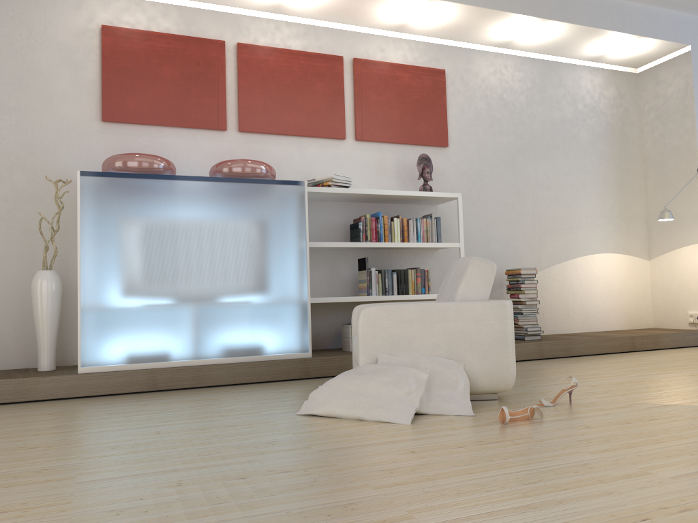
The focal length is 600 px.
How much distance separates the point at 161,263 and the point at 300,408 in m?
1.62

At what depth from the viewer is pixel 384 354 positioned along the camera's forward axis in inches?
133

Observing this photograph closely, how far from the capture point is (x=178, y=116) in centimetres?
510

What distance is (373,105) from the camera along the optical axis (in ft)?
19.0

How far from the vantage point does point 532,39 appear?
626 cm

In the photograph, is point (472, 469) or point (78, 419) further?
point (78, 419)

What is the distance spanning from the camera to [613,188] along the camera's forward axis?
6.92 m

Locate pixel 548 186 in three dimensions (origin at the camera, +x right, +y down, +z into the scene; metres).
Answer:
(2.17, -0.82, 6.57)

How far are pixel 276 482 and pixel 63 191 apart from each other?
361 centimetres

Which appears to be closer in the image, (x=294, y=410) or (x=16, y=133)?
(x=294, y=410)

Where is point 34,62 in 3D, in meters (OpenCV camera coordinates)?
(-2.47, -1.56, 4.74)

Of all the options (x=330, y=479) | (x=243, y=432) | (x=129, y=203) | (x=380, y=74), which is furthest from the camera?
(x=380, y=74)

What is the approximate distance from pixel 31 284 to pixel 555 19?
5238 mm

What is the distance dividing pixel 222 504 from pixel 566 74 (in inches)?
250

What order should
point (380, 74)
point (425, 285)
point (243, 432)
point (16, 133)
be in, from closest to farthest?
point (243, 432) → point (16, 133) → point (425, 285) → point (380, 74)

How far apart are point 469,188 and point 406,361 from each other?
3233mm

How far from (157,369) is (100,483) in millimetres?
2201

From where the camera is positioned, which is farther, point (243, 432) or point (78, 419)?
point (78, 419)

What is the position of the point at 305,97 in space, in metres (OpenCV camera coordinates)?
(-0.40, -1.51, 5.54)

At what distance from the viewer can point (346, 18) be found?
5.66m

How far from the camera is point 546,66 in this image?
6.67 meters

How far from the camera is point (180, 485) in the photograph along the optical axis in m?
2.06

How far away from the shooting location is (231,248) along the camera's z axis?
4543 millimetres
